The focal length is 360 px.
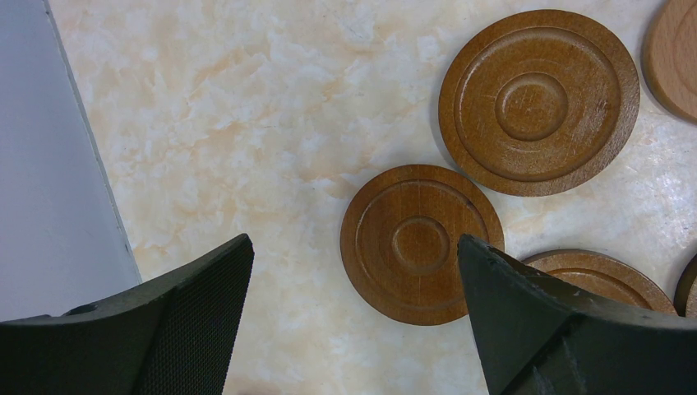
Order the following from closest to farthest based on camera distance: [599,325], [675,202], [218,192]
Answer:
[599,325] < [675,202] < [218,192]

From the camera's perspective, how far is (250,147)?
27.9 centimetres

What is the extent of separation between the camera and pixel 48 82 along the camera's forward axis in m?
0.36

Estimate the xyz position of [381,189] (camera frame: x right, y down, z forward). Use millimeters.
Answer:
(19, -5, 241)

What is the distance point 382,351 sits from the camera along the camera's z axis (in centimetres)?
26.1

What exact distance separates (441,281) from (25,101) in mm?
412

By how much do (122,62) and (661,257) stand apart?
0.43 meters

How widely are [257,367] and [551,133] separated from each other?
28.0cm

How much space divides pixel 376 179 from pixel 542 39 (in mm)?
130

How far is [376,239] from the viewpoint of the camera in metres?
0.25

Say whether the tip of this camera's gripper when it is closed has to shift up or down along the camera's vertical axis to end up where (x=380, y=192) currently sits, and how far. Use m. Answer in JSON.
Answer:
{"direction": "up", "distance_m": 0.023}

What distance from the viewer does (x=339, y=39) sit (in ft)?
0.83

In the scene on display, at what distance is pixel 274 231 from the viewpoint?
0.914 feet

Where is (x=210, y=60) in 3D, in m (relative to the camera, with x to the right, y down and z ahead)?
(-0.116, -0.110, 0.283)

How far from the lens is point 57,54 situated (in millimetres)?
385

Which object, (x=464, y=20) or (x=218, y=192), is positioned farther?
(x=218, y=192)

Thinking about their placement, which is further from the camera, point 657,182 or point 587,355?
point 657,182

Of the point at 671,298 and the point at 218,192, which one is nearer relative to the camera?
the point at 671,298

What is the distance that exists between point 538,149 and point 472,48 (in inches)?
2.91

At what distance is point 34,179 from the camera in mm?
321

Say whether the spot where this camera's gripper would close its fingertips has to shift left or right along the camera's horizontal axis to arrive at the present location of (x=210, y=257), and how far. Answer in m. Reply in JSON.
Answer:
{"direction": "left", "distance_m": 0.047}

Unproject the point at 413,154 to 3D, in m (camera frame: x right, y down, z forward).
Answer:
(0.040, -0.030, 0.244)

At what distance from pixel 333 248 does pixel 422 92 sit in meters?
0.13

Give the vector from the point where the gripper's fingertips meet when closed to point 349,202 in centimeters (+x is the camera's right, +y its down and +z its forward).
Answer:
(-0.3, -1.6, 11.0)

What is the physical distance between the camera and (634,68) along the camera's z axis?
19.4cm

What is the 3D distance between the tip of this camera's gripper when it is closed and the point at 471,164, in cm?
11.3

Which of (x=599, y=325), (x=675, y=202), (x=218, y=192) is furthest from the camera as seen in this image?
(x=218, y=192)
